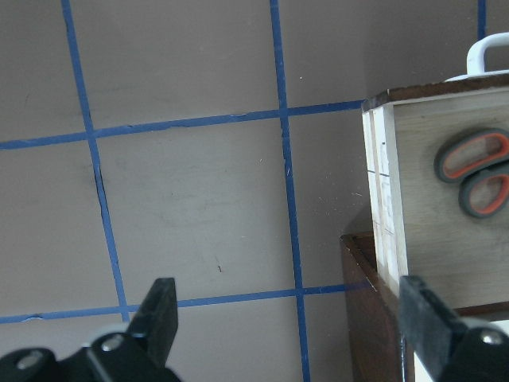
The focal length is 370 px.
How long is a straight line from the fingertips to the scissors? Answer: ~10.5 in
